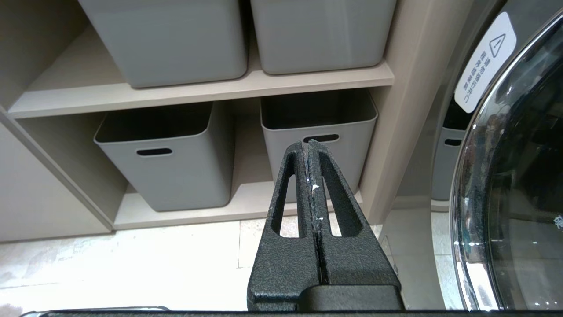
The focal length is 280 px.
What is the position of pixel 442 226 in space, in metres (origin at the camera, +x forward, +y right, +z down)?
(0.391, 0.223, 0.097)

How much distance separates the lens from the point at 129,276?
29.06 inches

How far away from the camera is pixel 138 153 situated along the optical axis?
2.078ft

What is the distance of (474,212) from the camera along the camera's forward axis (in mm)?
350

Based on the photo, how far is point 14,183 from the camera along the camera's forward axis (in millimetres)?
627

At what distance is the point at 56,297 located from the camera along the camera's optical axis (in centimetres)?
71.2

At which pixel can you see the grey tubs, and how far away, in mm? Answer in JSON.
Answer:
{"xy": [176, 167], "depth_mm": 675}

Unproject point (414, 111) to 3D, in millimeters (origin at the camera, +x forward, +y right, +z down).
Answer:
(514, 241, -82)

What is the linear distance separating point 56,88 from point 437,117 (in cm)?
68.7

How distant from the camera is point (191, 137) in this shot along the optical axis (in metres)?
0.604

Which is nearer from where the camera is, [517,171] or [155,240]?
[517,171]

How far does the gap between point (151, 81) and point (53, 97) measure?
200mm

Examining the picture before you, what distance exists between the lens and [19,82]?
21.38 inches

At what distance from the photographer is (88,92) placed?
543 mm

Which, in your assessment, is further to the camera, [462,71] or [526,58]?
[462,71]

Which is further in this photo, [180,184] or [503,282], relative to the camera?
[180,184]

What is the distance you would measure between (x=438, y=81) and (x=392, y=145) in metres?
0.158
